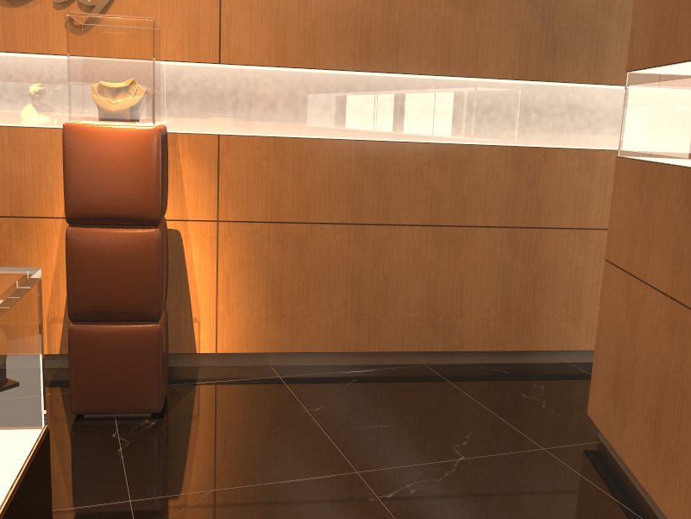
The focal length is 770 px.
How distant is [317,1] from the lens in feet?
14.7

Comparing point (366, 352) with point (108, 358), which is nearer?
point (108, 358)

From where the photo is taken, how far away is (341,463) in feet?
11.7

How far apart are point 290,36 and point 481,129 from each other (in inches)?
51.3

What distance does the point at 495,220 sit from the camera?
16.1ft

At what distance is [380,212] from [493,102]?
974 mm

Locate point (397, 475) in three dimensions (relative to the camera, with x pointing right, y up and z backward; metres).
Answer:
(0.23, -0.98, -3.46)

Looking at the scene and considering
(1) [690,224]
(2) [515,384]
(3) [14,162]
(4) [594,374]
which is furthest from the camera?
(2) [515,384]

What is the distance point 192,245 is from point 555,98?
244cm

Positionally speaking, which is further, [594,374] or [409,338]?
[409,338]

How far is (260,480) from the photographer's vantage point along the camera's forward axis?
335 centimetres

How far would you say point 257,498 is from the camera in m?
3.19

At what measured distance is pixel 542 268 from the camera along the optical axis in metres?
5.02

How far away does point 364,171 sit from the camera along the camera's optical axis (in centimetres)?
471

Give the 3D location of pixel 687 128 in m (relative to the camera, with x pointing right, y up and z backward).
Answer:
(1.33, 0.51, -2.98)

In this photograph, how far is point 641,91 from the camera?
11.5ft

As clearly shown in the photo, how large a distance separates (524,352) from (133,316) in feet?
8.74

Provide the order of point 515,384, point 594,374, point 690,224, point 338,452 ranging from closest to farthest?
1. point 690,224
2. point 338,452
3. point 594,374
4. point 515,384

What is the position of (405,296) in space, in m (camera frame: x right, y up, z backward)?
(0.38, -0.24, -4.90)

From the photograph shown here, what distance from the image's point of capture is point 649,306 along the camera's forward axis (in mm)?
3265

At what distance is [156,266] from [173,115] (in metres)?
1.10

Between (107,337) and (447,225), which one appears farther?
(447,225)

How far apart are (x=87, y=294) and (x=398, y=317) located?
1.99 meters
